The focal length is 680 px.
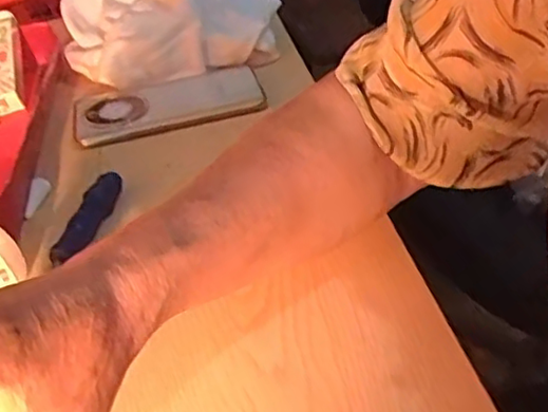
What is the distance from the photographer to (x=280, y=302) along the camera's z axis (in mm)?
394

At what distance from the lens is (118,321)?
0.230 m

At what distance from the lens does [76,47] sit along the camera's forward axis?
0.654m

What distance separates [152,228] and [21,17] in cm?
70.1

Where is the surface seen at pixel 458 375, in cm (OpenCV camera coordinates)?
(9.2, 8.4, 33.7)

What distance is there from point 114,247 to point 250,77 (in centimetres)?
42.1

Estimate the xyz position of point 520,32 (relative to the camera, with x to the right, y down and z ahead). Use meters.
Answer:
(0.111, -0.078, 0.302)

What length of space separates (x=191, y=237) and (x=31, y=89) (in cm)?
45.7

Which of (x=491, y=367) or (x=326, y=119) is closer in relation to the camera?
(x=326, y=119)

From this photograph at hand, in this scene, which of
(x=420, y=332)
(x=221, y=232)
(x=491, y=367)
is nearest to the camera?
(x=221, y=232)

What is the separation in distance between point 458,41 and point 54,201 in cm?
32.1

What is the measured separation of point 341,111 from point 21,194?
0.242 meters

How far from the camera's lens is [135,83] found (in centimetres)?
61.2

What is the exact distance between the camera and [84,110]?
23.32 inches

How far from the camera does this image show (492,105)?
1.129 feet

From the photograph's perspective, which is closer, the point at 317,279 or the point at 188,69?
the point at 317,279

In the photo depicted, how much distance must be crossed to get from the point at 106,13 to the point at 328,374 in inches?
17.90

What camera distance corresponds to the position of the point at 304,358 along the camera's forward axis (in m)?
0.361

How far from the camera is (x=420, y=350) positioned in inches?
13.98

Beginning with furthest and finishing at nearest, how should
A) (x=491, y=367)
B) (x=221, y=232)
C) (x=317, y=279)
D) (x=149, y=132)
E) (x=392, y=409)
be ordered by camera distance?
(x=491, y=367) → (x=149, y=132) → (x=317, y=279) → (x=392, y=409) → (x=221, y=232)

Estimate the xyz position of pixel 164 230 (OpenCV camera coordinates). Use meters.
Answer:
(-0.043, 0.010, 0.267)

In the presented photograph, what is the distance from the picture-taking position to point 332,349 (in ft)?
1.201

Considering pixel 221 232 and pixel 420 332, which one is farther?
pixel 420 332
